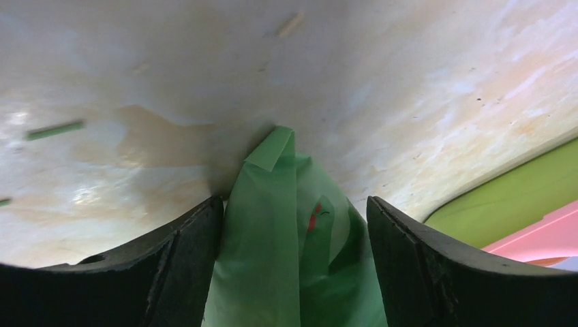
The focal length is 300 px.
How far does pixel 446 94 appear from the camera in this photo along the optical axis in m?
0.154

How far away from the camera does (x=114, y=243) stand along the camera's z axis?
0.480 ft

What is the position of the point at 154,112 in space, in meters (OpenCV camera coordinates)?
(-0.042, -0.015, 0.089)

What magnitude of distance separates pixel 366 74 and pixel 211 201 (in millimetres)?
84

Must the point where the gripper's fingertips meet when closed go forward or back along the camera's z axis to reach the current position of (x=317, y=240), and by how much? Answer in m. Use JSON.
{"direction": "back", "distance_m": 0.028}

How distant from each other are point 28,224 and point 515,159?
0.474 meters

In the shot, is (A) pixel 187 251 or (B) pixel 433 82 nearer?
(A) pixel 187 251

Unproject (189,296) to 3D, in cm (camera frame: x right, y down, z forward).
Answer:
(-3.6, 4.6, 10.0)

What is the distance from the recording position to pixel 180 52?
76 mm

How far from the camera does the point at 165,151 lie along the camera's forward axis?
0.105 m

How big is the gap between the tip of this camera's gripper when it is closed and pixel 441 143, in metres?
0.129

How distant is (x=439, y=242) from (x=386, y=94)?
7.1 cm

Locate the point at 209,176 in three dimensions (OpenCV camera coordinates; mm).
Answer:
(-37, 6, 129)

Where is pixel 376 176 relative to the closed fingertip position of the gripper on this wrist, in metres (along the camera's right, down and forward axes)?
(0.061, -0.009, 0.069)

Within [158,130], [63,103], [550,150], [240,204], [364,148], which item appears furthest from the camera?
[550,150]

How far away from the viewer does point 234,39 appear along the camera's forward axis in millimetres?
79

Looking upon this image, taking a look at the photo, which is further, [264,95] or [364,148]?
[364,148]

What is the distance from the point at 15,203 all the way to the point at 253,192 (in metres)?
0.079

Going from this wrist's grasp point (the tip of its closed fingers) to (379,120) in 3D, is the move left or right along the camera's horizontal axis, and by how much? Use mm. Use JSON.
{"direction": "right", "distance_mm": 43}

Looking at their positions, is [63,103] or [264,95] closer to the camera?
[63,103]

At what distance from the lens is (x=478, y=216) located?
0.403 m

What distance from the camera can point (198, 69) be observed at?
8.3 centimetres

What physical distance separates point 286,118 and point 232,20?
0.049 m

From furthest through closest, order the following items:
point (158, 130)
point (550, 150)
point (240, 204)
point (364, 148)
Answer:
1. point (550, 150)
2. point (364, 148)
3. point (240, 204)
4. point (158, 130)

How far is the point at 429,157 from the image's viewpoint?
0.749ft

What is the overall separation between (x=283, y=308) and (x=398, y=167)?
0.488ft

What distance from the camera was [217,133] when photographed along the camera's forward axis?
0.109 metres
